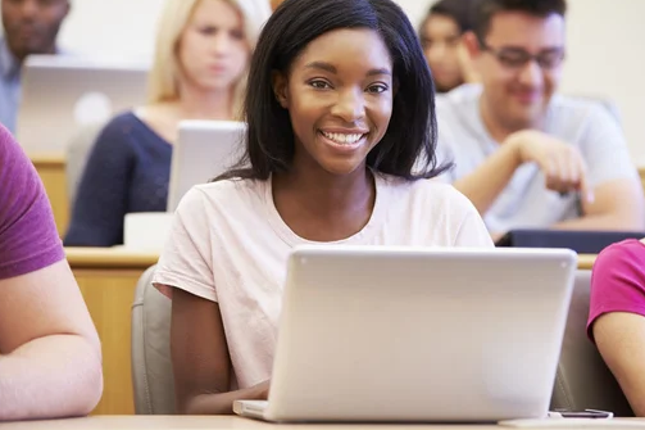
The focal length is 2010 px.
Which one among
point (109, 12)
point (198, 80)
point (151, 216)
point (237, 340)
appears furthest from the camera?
point (109, 12)

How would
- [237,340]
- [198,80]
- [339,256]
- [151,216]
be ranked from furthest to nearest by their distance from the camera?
[198,80], [151,216], [237,340], [339,256]

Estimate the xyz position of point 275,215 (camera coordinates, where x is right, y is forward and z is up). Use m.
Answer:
(-0.06, 2.55, 0.00)

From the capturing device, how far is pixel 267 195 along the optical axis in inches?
102

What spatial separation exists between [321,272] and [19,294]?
38cm

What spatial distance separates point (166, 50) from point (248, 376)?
250 centimetres

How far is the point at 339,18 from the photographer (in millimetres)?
2488

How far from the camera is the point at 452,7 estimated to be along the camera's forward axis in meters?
7.71

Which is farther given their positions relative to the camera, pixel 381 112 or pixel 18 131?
pixel 18 131

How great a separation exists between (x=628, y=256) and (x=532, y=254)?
0.96 meters

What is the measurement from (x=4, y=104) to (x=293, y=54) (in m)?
4.47

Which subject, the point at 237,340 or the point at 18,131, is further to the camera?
the point at 18,131

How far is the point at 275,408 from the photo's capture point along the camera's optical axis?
1773mm

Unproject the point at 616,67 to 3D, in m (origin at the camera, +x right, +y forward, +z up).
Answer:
(1.40, 9.57, 0.70)

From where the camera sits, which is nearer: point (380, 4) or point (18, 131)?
point (380, 4)

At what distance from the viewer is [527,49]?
15.6ft

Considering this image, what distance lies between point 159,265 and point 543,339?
79 cm

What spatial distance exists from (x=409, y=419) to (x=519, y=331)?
0.41 feet

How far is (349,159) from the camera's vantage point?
2.51 m

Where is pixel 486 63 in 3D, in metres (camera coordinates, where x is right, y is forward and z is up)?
(0.40, 4.84, 0.36)

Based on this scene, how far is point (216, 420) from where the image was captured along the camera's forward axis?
1.83 meters

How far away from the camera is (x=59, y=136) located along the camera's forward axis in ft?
18.1

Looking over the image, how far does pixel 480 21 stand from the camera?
16.2 ft
